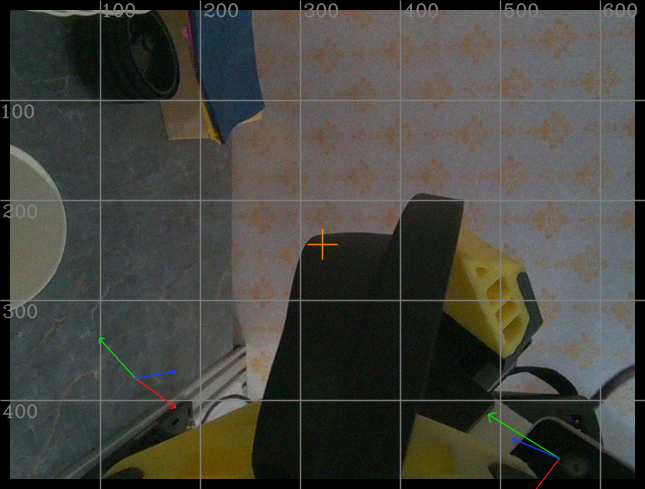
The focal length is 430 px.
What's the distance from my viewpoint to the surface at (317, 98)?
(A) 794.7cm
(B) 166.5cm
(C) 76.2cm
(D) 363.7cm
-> (C)
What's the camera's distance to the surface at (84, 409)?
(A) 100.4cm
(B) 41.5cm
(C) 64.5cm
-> (B)
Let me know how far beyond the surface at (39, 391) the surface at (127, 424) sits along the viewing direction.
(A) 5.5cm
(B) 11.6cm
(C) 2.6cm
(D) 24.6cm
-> (B)
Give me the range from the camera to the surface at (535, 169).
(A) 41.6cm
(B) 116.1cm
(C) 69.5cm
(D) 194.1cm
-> (C)
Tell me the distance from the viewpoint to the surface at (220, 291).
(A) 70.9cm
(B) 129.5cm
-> (A)
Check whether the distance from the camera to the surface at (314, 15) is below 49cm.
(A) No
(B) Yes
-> (A)
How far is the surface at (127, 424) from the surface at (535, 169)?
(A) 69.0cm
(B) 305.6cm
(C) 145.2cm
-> (A)
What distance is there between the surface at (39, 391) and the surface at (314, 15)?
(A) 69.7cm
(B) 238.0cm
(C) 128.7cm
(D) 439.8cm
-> (A)
